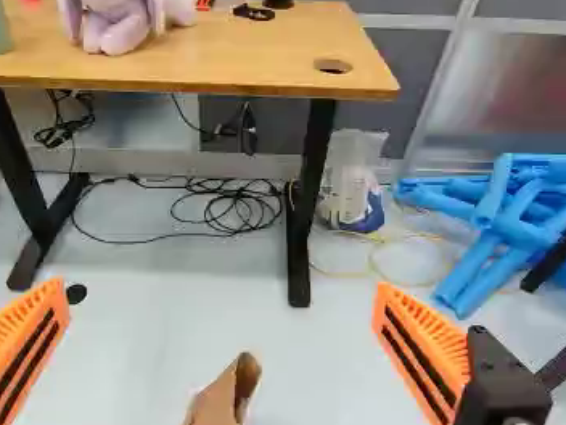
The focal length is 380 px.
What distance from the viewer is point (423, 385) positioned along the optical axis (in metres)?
0.148

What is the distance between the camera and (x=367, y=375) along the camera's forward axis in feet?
3.513

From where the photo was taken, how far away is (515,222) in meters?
1.325

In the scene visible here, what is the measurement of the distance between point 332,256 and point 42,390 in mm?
953

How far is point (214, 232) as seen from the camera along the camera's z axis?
1.395m

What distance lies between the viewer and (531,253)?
133.5 cm

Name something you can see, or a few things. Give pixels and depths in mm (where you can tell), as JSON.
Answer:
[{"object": "clear plastic bag", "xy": [352, 177]}, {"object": "worktop", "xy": [227, 73], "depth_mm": 730}]

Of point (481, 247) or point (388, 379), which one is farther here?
point (481, 247)

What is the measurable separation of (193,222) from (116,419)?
0.709 m

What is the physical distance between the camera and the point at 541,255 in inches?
52.74

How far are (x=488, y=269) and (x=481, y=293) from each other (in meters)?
0.090

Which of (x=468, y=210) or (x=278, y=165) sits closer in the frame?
(x=468, y=210)

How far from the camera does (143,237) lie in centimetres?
133.2

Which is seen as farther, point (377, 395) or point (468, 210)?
point (468, 210)

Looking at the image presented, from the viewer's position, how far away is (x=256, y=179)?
1.647m

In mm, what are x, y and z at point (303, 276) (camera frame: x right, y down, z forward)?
(58, 201, 1244)

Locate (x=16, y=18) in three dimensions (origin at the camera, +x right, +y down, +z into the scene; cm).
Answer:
(-67.1, -49.2, 87.6)

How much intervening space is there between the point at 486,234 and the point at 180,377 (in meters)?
1.051
